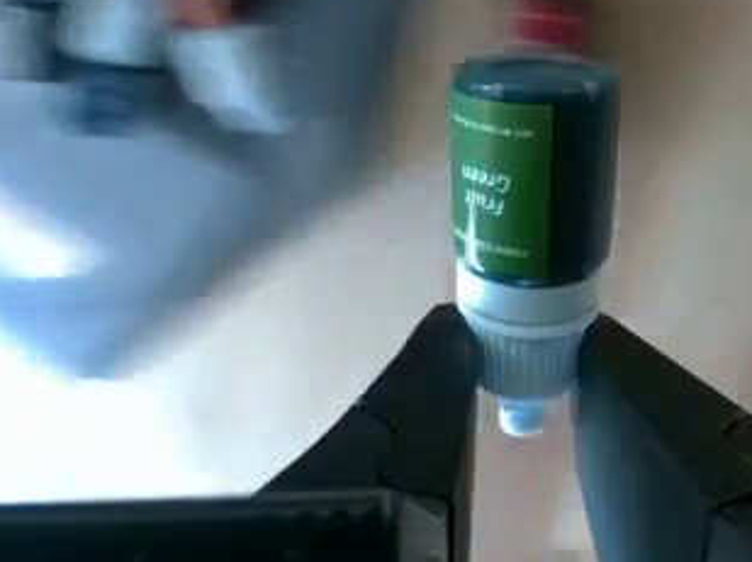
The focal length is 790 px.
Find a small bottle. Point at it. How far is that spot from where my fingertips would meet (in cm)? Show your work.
Where the fingertips would meet: pixel (543, 354), depth: about 11.0 cm
Small bottle: pixel (531, 98), depth: about 7.9 cm
Forward = object depth - fingertip depth = 7.9 - 11.0 = -3.1 cm
Right of the fingertips: about -0.4 cm
Down from the fingertips: about -3.1 cm
Distance = sqrt(forward^2 + right^2 + down^2) = sqrt((-3.1)^2 + (-0.4)^2 + (-3.1)^2) = 4.4 cm
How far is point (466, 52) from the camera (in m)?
0.18
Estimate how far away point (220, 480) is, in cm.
25.6
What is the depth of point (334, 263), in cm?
21.3
